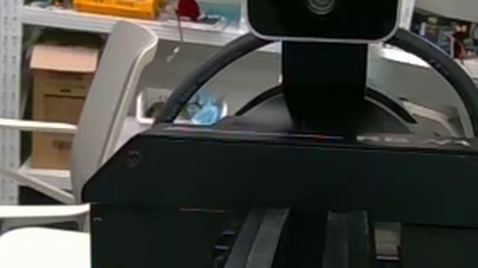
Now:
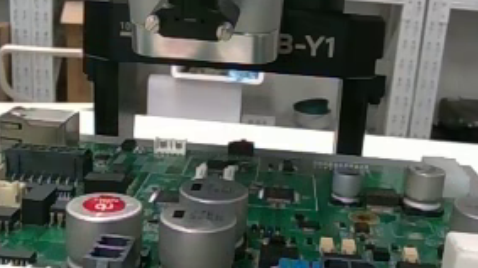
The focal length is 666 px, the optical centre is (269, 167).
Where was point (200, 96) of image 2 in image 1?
hidden
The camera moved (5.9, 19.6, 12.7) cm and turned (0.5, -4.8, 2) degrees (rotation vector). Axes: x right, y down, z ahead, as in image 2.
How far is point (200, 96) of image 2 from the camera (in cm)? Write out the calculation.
Match in image 1: hidden, so can't triangulate
Depth by eye ≈ 257.5 cm
